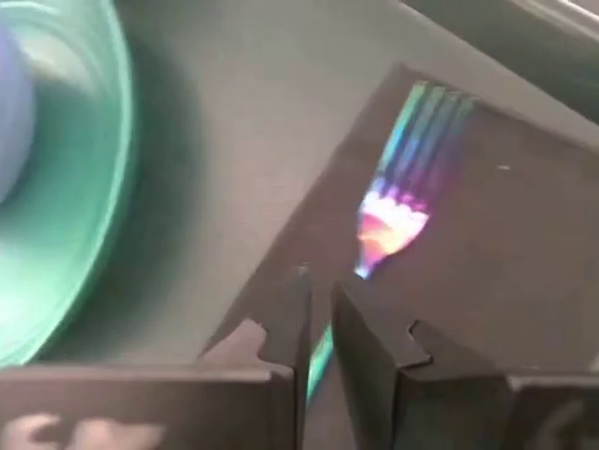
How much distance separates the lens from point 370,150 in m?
0.17

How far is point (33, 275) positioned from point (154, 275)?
0.217 feet

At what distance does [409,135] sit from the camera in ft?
0.54

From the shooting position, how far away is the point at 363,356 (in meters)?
0.08

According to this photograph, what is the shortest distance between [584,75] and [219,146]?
14.6cm

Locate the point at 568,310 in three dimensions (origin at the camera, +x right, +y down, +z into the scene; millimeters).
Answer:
(90, 29, 139)

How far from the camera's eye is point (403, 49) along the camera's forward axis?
17.0 cm

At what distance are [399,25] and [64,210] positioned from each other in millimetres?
178

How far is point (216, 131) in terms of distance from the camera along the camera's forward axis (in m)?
0.19

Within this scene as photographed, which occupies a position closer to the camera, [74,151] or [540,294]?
[540,294]

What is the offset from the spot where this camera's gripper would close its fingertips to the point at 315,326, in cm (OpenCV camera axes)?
(0.0, 2.2, 5.3)

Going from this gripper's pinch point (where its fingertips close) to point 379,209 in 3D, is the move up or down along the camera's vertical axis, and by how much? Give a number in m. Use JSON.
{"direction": "up", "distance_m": 0.025}

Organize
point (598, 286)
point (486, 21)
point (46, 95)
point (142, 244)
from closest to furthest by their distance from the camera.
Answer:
point (598, 286) < point (486, 21) < point (142, 244) < point (46, 95)

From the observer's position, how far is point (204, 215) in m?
0.18

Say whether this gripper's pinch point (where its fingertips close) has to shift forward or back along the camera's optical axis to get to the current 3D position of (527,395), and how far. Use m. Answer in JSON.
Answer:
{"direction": "back", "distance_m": 0.074}

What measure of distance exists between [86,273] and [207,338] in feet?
0.18

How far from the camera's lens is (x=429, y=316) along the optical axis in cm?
15.2

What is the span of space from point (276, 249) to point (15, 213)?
140mm

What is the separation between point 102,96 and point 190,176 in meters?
0.07

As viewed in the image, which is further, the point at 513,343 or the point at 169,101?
the point at 169,101

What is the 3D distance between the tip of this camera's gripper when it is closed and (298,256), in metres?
0.06

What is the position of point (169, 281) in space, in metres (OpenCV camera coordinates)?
(-0.059, 0.026, 0.182)

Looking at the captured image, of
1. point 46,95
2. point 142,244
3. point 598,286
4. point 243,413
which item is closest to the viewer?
point 243,413

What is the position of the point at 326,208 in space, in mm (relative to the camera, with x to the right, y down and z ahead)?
(11, -7, 168)

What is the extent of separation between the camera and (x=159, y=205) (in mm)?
188

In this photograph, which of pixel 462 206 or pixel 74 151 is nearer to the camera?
pixel 462 206

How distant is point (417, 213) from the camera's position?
15.8 centimetres
